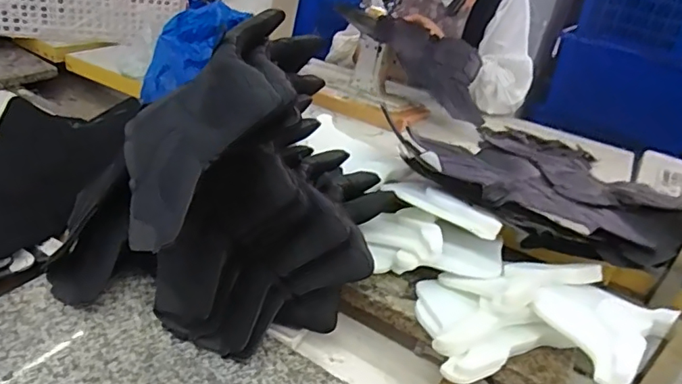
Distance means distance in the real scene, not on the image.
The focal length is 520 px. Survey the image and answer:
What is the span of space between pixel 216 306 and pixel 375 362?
7.87 inches

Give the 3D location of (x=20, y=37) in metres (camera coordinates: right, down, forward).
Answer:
(-0.747, -0.361, 1.153)

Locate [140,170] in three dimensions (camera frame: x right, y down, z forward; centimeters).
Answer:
(-21.6, -2.3, 54.6)

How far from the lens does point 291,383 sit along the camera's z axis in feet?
1.790

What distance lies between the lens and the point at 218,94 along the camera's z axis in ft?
1.750

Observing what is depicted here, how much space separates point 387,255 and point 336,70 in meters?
0.810

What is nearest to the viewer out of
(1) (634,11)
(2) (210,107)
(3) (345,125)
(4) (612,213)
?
(2) (210,107)

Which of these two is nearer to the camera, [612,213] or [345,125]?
[612,213]

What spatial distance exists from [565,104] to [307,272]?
237.8cm

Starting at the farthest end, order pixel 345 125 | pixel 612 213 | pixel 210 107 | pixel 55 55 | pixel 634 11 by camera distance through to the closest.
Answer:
pixel 634 11 > pixel 55 55 > pixel 345 125 > pixel 612 213 > pixel 210 107

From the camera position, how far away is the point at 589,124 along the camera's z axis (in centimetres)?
253.2

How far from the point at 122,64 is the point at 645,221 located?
3.294 feet

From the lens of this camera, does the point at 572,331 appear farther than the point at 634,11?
No

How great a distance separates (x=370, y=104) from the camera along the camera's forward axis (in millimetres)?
1092

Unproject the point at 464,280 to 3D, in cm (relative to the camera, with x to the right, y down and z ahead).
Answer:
(14.7, 10.7, 65.3)

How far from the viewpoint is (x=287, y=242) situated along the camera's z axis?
574 millimetres

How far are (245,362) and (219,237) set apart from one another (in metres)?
0.137

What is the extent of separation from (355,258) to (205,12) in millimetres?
619

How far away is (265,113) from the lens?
0.494m

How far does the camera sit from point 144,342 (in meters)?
0.553

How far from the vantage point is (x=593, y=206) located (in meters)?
0.780

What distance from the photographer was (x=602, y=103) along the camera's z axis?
96.66 inches

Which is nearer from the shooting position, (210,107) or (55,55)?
(210,107)
